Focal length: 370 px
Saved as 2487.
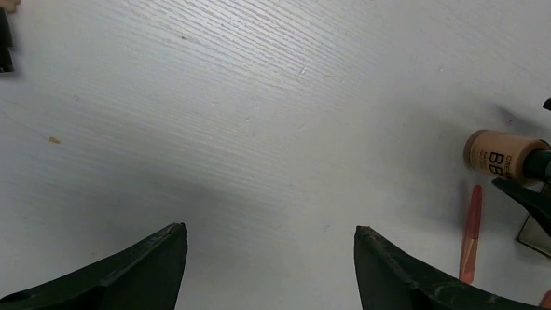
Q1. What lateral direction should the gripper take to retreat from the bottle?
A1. Left

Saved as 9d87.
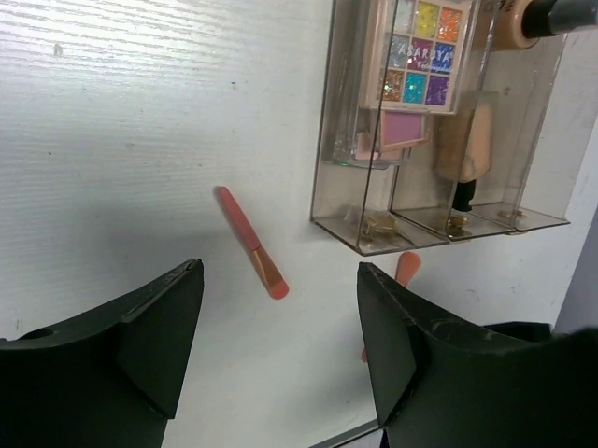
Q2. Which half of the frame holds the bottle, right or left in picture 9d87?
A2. Right

